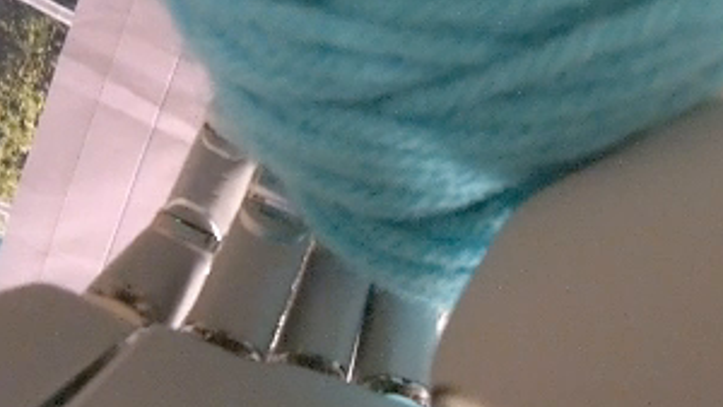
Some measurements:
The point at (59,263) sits 0.61 meters from the camera.
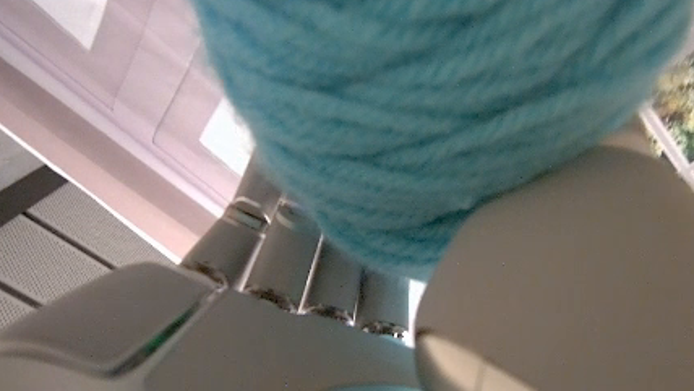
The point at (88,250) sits 1.21 meters from the camera.
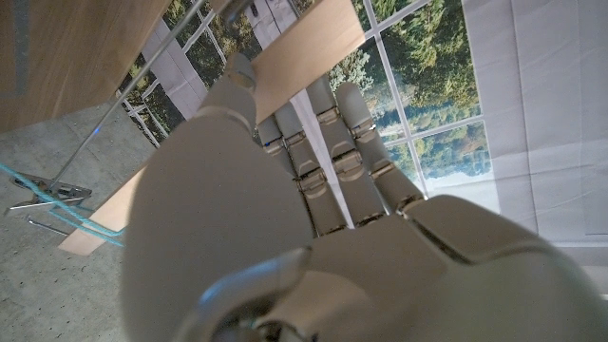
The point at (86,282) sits 0.67 meters from the camera.
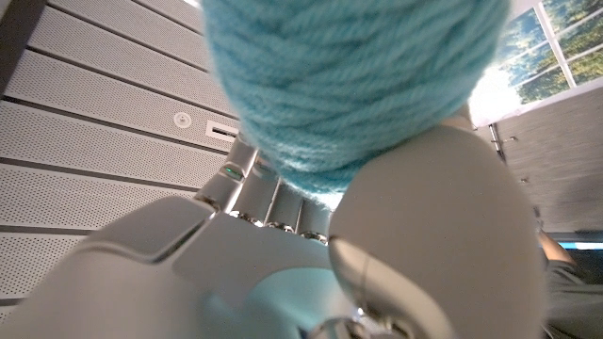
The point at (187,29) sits 1.15 meters from the camera.
